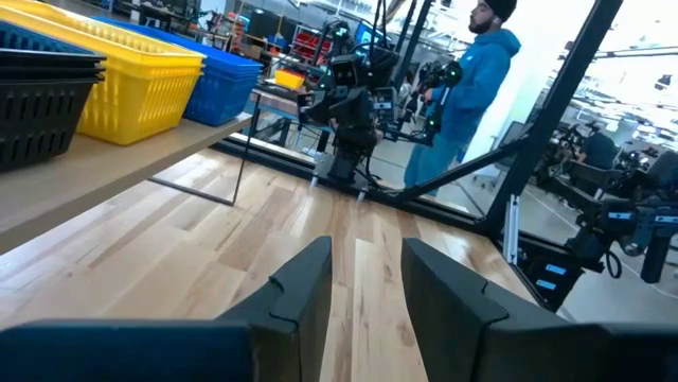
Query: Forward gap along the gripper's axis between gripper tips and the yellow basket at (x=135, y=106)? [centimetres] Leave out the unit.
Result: 15.4
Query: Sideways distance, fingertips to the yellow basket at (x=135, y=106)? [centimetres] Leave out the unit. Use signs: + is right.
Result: -15.9
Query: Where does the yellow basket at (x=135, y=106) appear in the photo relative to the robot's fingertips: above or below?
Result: above
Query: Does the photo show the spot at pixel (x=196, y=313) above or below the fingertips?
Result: below
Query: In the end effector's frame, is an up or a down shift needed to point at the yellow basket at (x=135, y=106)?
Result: up
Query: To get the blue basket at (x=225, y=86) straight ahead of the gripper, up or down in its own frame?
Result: up
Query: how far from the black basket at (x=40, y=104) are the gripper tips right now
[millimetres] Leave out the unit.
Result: 190
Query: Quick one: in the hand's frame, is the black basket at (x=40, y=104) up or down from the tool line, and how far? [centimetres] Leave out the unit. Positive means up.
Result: 3.9
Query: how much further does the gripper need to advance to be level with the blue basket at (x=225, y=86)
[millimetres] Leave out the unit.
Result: 278
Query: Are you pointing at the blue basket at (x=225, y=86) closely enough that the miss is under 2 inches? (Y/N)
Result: N
